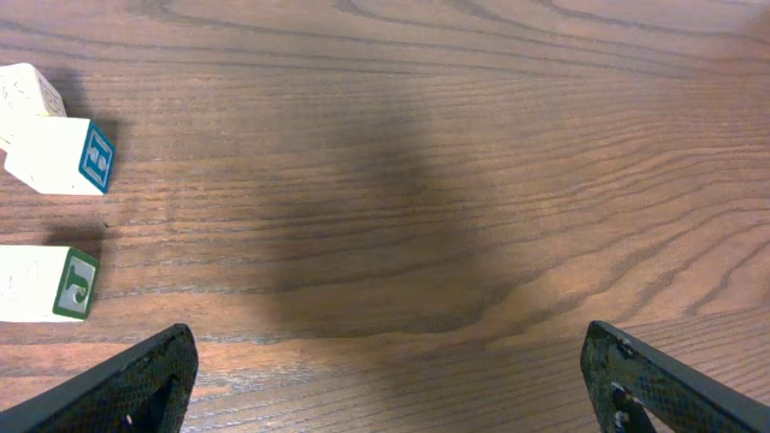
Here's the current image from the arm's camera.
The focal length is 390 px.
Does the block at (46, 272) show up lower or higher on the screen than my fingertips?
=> higher
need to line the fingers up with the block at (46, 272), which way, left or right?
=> left
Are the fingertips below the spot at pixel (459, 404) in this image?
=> no
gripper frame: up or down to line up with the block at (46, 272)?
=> down
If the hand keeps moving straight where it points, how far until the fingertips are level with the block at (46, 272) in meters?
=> approx. 0.070 m
